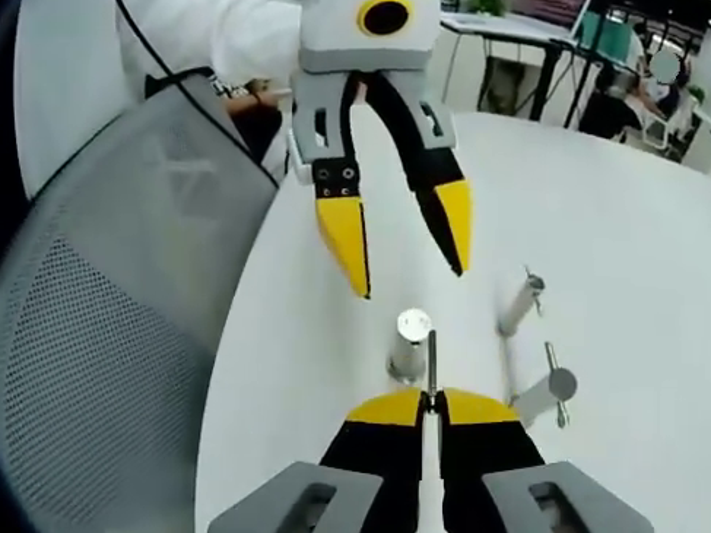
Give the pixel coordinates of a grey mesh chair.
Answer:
[92, 335]

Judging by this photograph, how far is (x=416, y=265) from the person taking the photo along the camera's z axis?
0.27 m

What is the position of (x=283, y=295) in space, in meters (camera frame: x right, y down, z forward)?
(-0.060, 0.024, 0.254)

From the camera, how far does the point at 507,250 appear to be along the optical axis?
0.27 m

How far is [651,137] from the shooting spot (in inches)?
51.94

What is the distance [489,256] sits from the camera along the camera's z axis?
0.883 ft

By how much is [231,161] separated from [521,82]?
239.5cm

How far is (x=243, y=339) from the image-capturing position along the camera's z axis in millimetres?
229

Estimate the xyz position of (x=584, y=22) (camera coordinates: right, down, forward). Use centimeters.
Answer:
(123.9, -144.7, 99.3)

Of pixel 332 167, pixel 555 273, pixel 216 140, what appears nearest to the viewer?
pixel 332 167

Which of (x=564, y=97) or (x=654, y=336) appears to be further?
(x=564, y=97)

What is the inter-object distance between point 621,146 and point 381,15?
0.66 meters

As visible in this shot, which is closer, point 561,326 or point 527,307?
point 527,307

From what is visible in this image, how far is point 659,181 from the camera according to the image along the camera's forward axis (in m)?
0.36

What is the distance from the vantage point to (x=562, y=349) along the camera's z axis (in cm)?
20.1

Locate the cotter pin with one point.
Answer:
(432, 361)

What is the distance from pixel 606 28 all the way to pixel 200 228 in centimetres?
199.0

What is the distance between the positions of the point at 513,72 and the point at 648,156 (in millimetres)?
1895

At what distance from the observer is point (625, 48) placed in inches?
33.48
